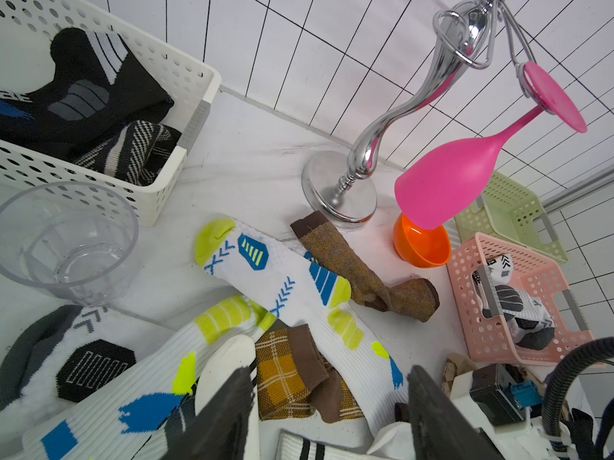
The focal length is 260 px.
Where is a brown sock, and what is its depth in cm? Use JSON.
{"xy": [411, 299], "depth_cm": 40.1}
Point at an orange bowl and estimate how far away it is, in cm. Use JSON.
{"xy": [431, 246], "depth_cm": 47.8}
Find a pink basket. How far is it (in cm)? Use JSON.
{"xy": [536, 275], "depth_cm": 61.4}
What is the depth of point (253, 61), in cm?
45.8
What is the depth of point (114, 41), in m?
0.31
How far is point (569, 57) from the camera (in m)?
0.44
